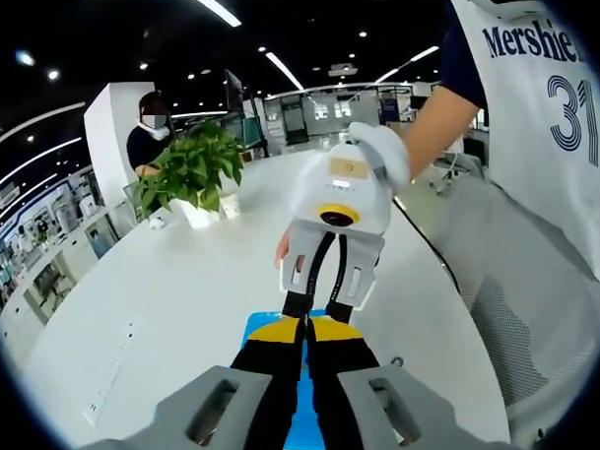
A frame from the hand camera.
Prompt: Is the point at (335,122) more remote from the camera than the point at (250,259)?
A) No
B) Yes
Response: B) Yes

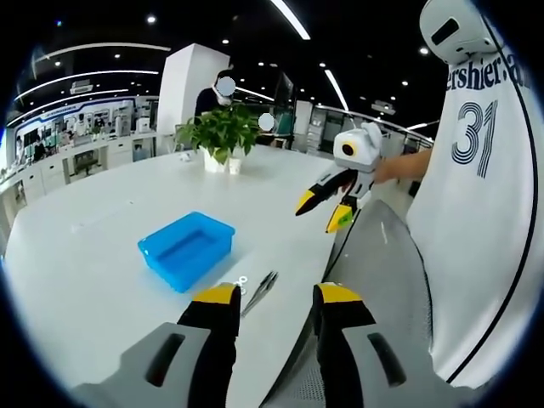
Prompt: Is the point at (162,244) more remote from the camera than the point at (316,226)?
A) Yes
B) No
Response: B) No

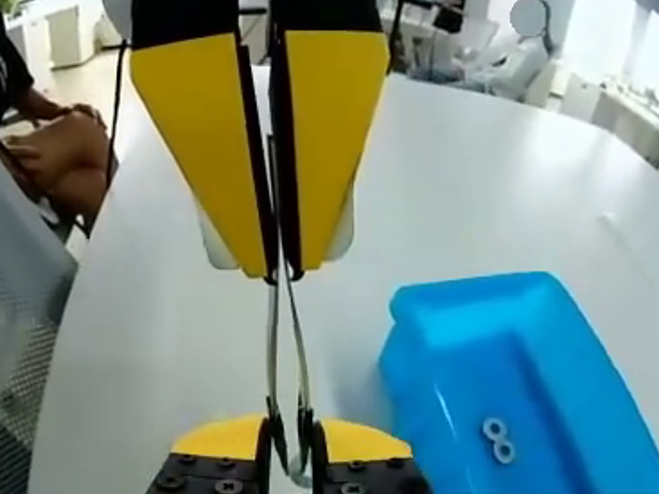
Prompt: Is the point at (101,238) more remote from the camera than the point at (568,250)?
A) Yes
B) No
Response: B) No

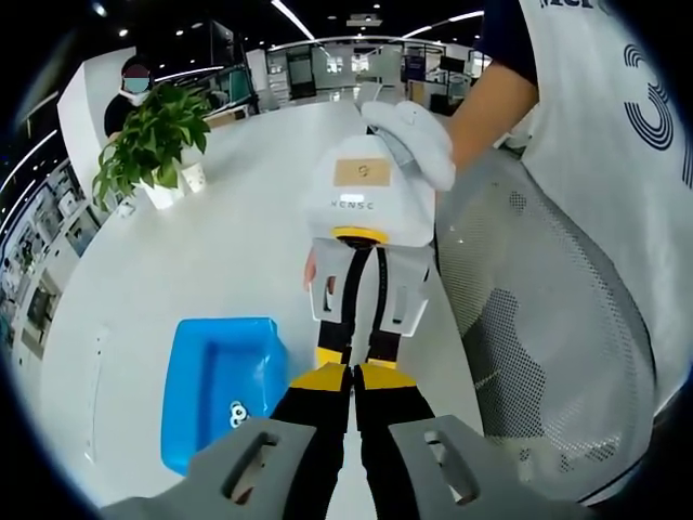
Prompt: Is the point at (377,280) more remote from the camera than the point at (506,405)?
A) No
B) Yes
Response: B) Yes

